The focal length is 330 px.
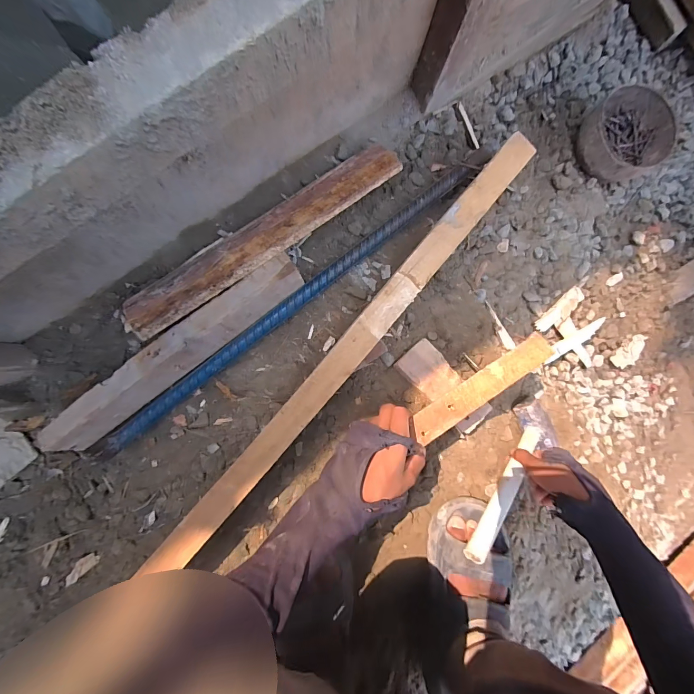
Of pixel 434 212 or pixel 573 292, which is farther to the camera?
pixel 573 292

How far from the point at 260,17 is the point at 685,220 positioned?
0.843 m

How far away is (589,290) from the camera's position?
0.631 metres

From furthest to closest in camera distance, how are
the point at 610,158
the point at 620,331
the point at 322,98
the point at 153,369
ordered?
the point at 620,331 → the point at 610,158 → the point at 153,369 → the point at 322,98

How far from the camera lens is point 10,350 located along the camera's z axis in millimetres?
425

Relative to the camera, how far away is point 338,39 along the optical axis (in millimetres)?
272

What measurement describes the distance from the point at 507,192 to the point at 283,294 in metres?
0.424

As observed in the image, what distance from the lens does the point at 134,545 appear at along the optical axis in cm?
50.1

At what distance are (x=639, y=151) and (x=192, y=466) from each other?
91.3 cm

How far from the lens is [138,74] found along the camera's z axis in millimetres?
219

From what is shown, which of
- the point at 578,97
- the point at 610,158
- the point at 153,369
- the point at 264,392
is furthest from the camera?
the point at 578,97

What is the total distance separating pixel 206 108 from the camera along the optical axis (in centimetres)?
25.0

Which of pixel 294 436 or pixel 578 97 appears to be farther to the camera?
pixel 578 97

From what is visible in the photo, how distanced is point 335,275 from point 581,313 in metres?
0.491

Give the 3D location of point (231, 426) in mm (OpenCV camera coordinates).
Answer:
(-172, 118, 497)

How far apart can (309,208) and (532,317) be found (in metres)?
0.426

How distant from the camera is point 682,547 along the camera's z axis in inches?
35.59

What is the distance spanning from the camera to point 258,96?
274 mm

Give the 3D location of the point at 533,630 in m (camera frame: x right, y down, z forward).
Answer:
(0.333, 0.506, 0.595)

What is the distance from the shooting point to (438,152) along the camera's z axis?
54.4cm

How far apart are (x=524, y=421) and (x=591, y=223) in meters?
0.374

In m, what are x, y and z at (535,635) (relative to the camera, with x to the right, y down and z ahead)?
(0.341, 0.523, 0.605)

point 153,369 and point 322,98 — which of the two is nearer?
point 322,98
